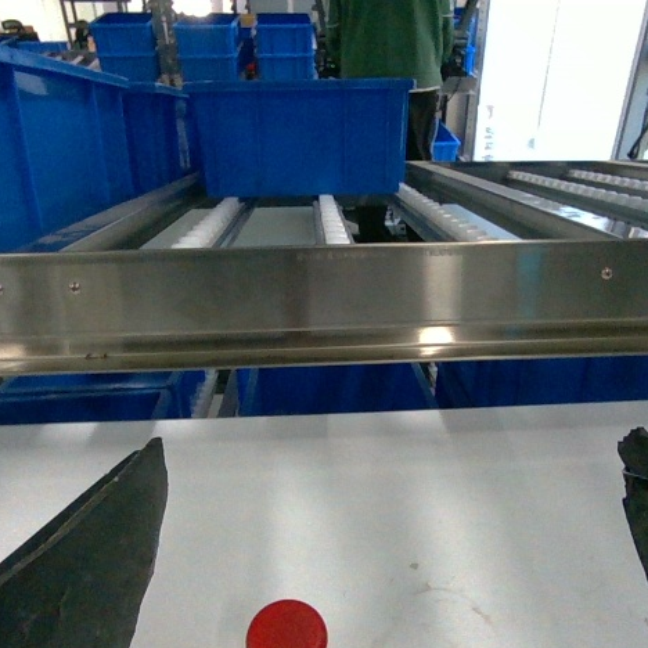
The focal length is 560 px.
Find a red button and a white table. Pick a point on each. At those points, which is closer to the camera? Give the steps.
Red button: pixel (288, 633), depth ≈ 26.1 cm
White table: pixel (439, 485), depth ≈ 44.2 cm
Depths: 26.1 < 44.2
Closer to the camera: red button
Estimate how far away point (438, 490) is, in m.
0.436
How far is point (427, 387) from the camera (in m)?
1.069
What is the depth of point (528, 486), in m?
0.438
